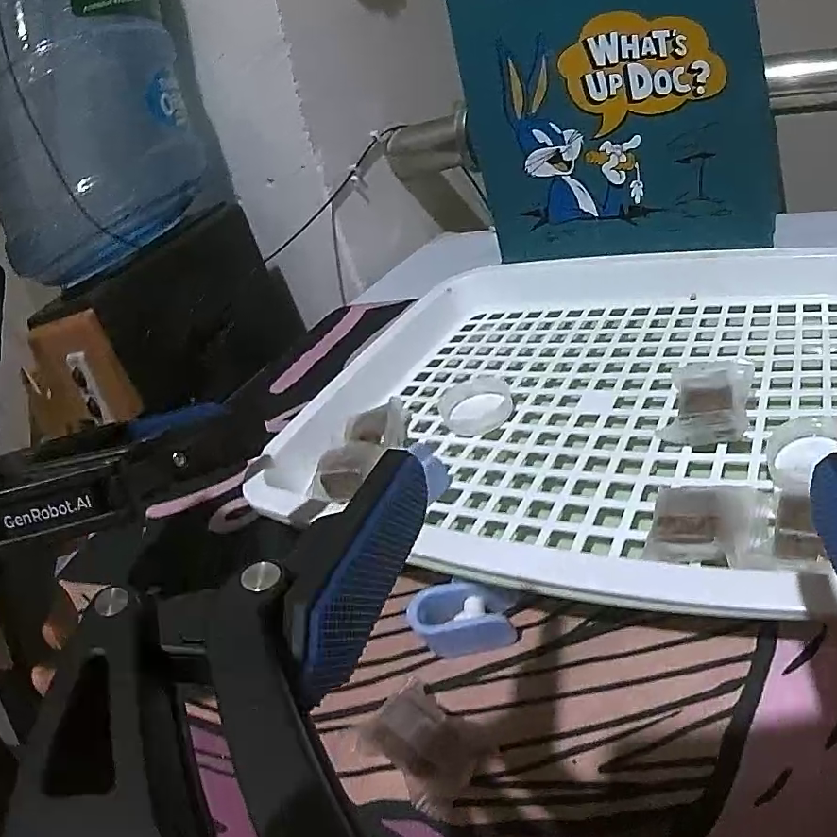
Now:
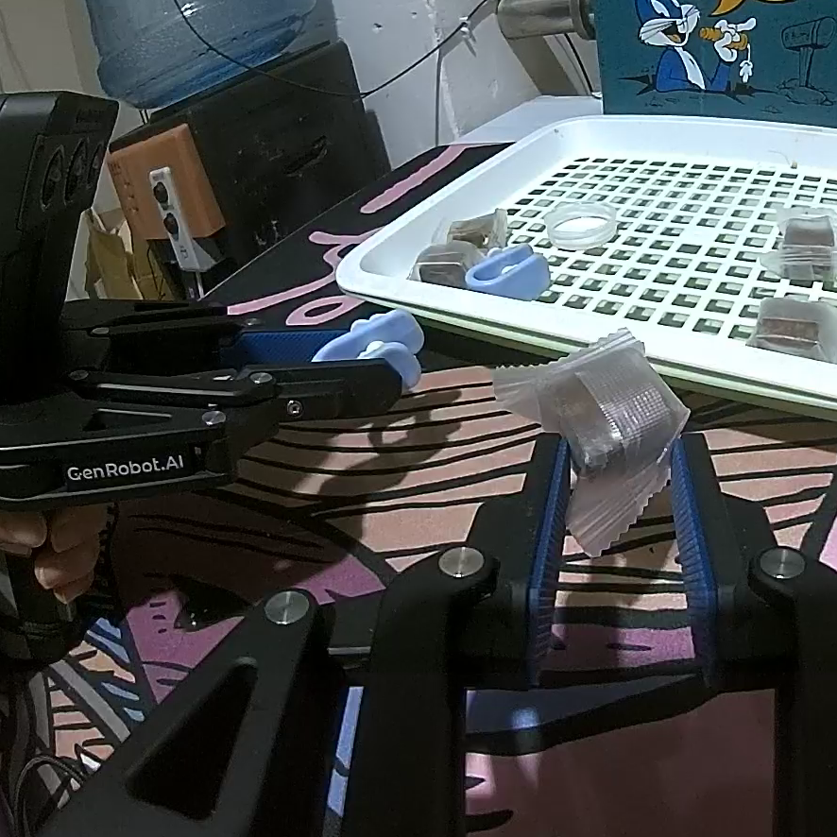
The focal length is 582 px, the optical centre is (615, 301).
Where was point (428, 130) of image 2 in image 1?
[333, 286]
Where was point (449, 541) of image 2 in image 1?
[385, 763]
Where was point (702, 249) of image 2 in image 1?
[601, 419]
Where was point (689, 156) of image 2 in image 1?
[585, 301]
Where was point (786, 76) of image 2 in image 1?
[679, 190]
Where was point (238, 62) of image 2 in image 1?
[136, 237]
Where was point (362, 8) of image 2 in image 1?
[253, 165]
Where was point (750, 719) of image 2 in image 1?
out of view
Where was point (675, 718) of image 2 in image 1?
out of view
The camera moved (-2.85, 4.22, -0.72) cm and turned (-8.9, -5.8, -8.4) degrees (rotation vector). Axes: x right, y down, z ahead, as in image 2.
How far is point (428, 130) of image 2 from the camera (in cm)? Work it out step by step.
Match in image 1: (333, 286)
Lens distortion: too large to triangulate
Estimated depth ≈ 62.5 cm
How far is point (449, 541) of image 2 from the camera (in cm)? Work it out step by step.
Match in image 1: (385, 763)
Lens distortion: too large to triangulate
Estimated depth ≈ 18.0 cm
